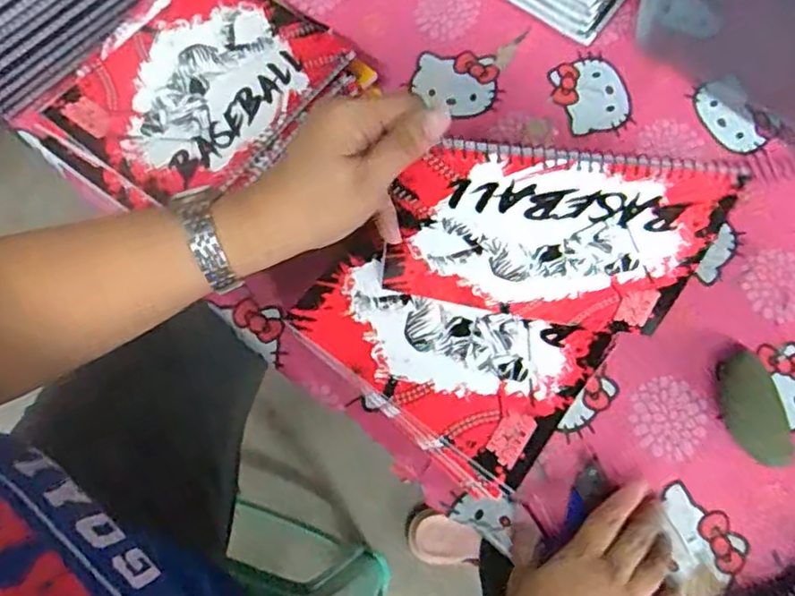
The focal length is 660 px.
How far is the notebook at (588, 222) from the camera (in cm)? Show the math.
Opposite edges: (395, 193), (727, 222)
Actual size ≈ 21.3 cm
Size in pixels = sqrt((727 - 395)^2 + (222 - 193)^2) = 333 px
Depth = focal length * actual size / size in pixels = 660 * 21.3 / 333 = 42.2 cm
